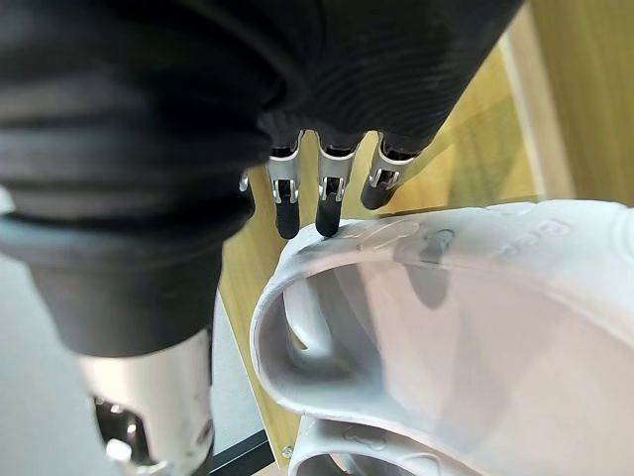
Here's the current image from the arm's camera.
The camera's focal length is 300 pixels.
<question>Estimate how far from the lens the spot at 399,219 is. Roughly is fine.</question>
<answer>approximately 14cm</answer>
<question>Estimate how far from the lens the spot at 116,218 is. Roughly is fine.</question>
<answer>approximately 4cm</answer>
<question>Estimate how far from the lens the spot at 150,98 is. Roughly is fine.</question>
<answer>approximately 4cm</answer>
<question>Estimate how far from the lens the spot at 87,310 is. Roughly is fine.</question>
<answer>approximately 5cm</answer>
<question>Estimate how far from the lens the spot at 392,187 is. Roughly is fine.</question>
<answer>approximately 13cm</answer>
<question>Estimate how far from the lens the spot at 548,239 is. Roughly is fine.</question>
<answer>approximately 9cm</answer>
